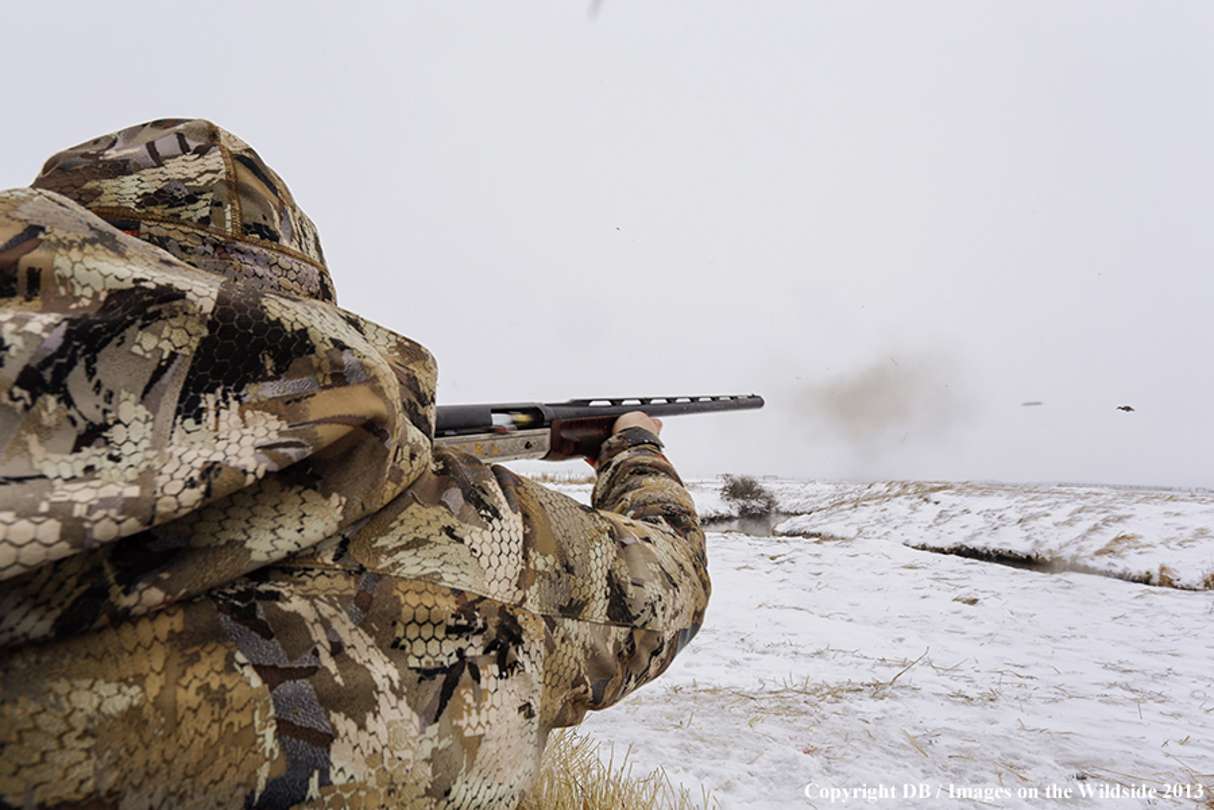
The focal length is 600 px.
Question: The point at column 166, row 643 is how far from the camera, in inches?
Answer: 17.0 inches from the camera.

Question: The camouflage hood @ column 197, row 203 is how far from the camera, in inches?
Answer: 22.1 inches from the camera.

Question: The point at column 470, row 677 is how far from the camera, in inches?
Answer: 21.7 inches from the camera.

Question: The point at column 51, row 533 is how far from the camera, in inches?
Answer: 14.2 inches from the camera.

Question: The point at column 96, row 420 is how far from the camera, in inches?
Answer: 15.7 inches from the camera.

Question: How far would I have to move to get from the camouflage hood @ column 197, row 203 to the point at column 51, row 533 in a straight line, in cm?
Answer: Around 33.9 centimetres.

